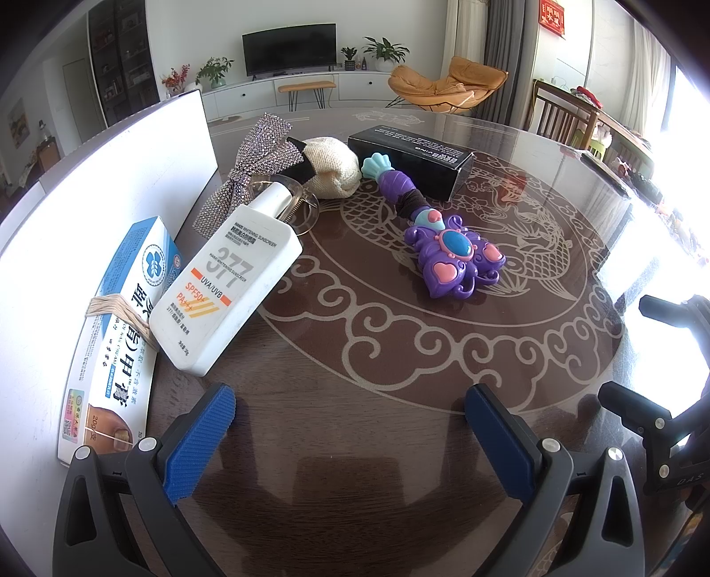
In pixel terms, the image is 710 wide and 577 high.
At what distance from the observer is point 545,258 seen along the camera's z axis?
0.17 meters

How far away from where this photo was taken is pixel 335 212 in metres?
0.19

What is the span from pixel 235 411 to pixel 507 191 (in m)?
0.29

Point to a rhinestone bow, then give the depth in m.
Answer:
(253,168), 0.132 m

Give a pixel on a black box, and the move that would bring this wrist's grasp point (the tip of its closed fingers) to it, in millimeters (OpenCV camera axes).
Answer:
(412, 160), offset (51, -150, 56)

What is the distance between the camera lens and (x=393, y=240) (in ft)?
0.56

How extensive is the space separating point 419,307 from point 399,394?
0.05 meters

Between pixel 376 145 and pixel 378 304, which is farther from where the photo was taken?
pixel 376 145

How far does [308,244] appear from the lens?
6.63 inches

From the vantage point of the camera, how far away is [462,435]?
101mm

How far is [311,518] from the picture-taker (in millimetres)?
82

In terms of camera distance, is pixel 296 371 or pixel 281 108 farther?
pixel 281 108

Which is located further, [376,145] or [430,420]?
[376,145]

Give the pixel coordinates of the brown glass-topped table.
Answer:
(355,355)

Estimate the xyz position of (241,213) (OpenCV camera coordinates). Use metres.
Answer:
(-0.055, -0.049, 0.128)

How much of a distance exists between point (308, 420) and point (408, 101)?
6.668 ft

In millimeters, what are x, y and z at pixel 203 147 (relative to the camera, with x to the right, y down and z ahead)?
(-145, -161, 211)

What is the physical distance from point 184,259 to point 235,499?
0.501ft

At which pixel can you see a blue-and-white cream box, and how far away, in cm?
(119,337), 9.2 cm

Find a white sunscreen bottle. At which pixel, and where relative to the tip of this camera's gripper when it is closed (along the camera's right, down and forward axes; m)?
(231, 288), offset (-0.051, -0.043, -0.019)

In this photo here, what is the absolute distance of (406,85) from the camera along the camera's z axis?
1410 millimetres

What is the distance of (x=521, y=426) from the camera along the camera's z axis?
0.232ft

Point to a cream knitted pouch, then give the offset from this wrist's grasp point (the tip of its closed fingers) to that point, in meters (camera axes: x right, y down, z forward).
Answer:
(333, 167), offset (-0.009, -0.130, 0.036)
